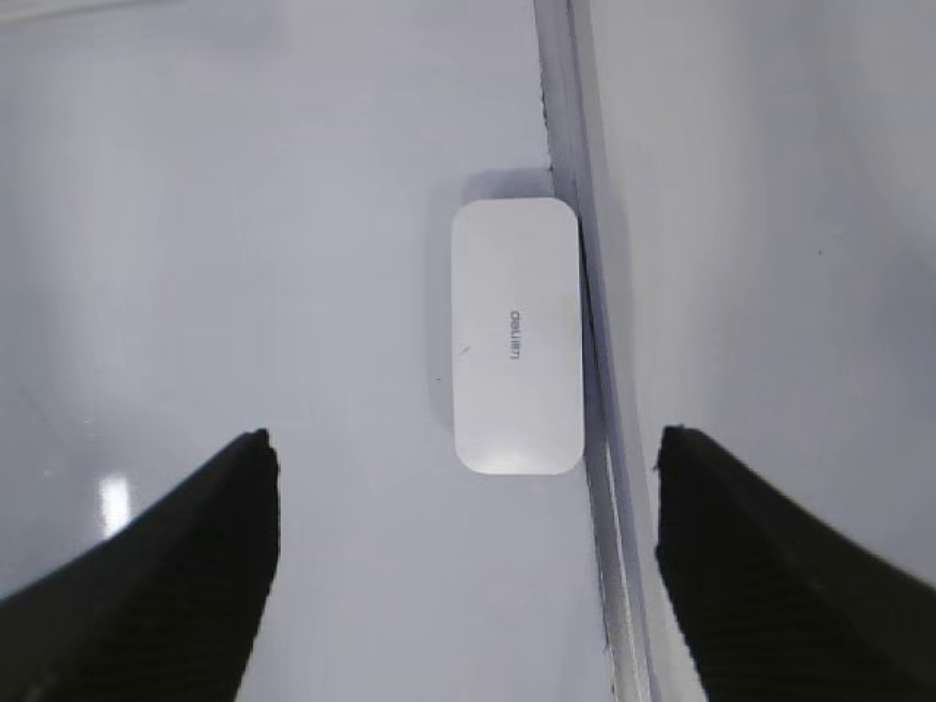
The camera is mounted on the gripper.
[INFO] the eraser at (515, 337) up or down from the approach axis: Down
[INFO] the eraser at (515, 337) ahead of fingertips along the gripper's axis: 217mm
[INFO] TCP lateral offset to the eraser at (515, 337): Right 29mm
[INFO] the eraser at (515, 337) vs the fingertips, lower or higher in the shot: Higher
